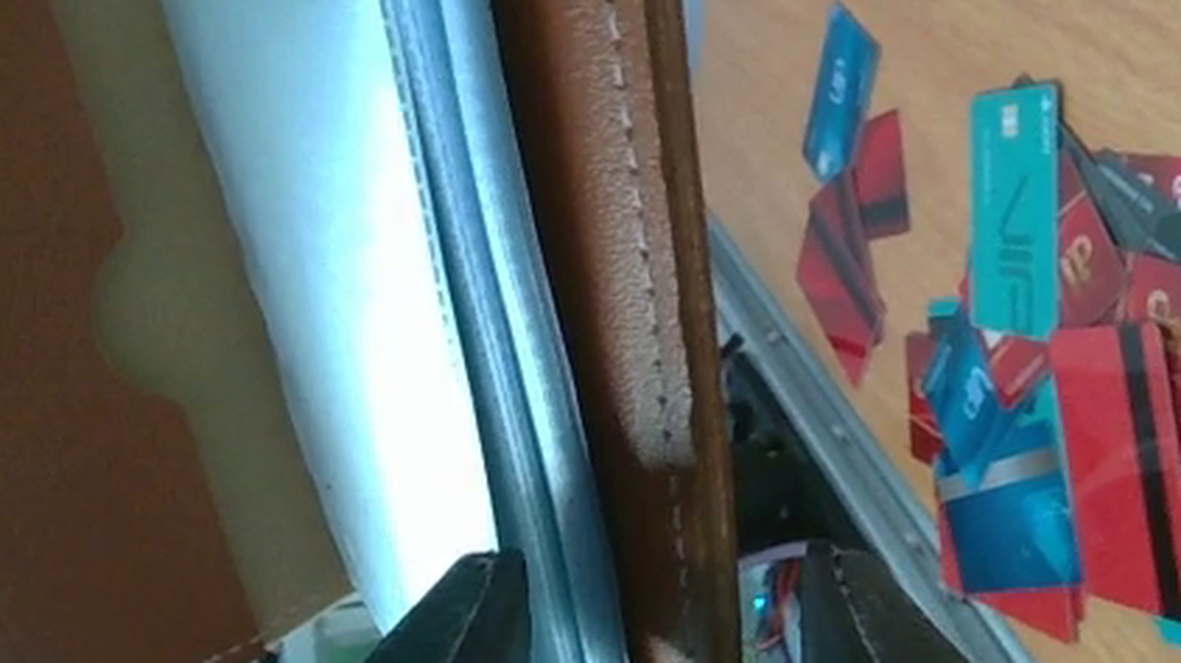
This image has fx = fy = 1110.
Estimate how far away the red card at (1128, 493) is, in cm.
32.7
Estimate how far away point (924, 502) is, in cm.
46.6
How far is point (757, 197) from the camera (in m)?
0.642
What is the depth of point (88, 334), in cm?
12.8
